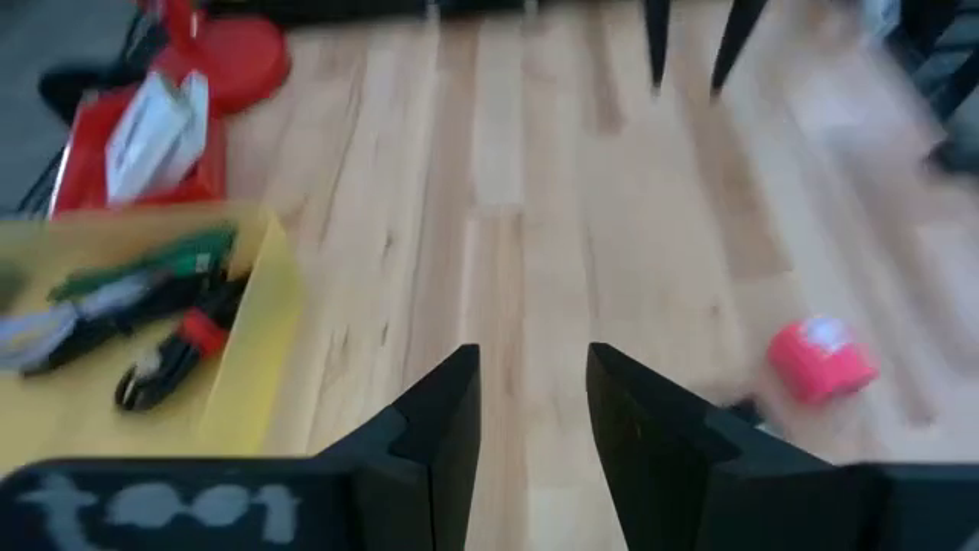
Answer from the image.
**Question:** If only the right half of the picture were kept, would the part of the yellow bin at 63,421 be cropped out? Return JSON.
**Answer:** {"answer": "yes"}

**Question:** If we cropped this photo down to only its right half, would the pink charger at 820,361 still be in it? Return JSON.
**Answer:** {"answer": "yes"}

